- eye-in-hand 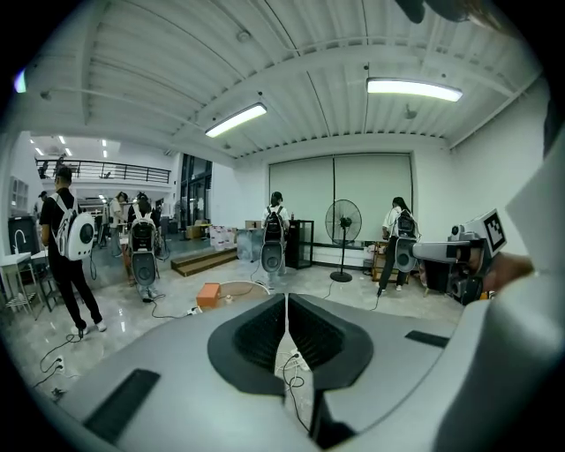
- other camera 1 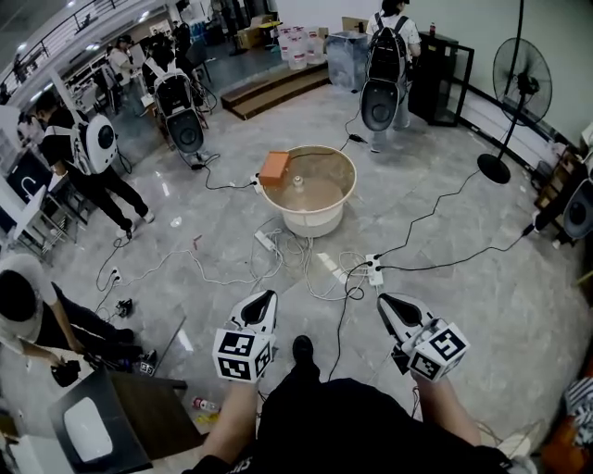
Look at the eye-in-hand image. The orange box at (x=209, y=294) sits 0.9 meters from the camera.
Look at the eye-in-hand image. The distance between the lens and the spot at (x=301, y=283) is 2.2 meters.
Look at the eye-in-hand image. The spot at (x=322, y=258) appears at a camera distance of 3.0 meters.
